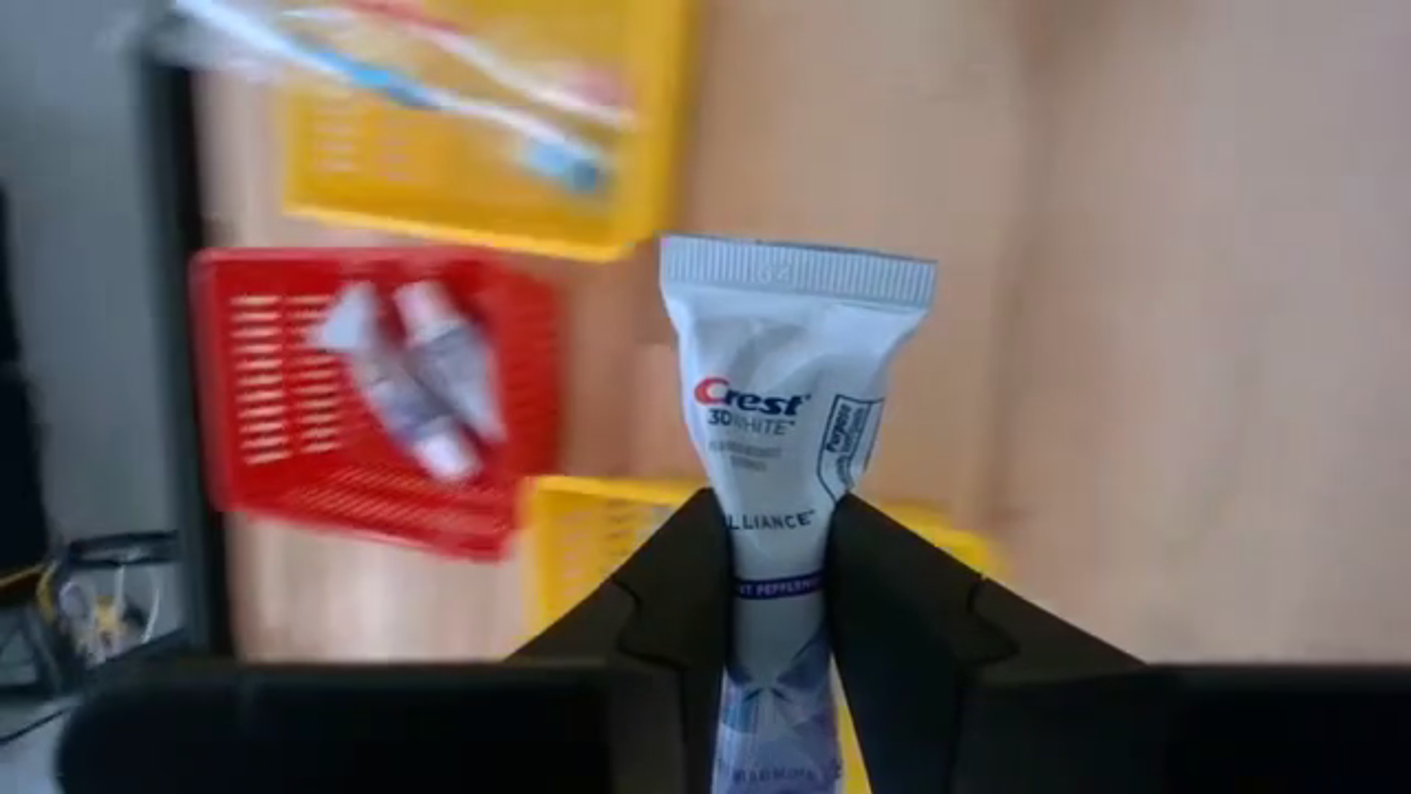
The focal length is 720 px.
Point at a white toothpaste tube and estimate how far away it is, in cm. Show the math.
Pixel: (413, 420)
Edge pixels: (335, 305), (443, 479)
Apparent span = √((443 − 335)² + (479 − 305)²) = 205 px
True span ≈ 9.2 cm
Depth = focal length × true span / apparent span = 720 × 9.2 / 205 = 32.3 cm
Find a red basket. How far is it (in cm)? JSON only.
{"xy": [311, 466], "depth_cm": 33.8}
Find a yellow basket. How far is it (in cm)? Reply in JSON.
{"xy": [589, 517], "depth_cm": 26.9}
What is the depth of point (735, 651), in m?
0.093
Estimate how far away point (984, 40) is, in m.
0.229
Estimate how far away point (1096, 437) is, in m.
0.234
